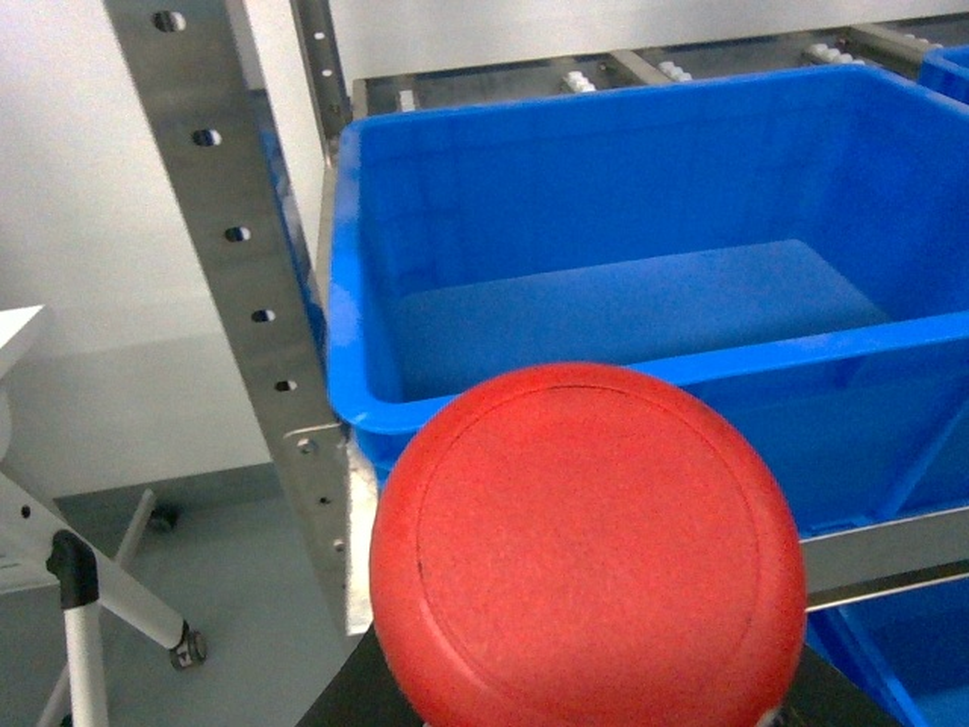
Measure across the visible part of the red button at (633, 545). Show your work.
True size ≈ 4.6 cm
Edges: (371, 545), (800, 545)
Size in pixels = 800 − 371 = 429 px
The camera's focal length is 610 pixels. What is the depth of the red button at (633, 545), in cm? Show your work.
Depth = focal length × true size / size in pixels = 610 × 4.6 / 429 = 6.5 cm
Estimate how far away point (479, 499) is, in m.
0.07
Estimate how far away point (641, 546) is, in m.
0.06
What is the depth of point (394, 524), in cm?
6.5
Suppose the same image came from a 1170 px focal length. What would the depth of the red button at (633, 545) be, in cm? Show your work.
Depth = focal length × true size / size in pixels = 1170 × 4.6 / 429 = 12.5 cm
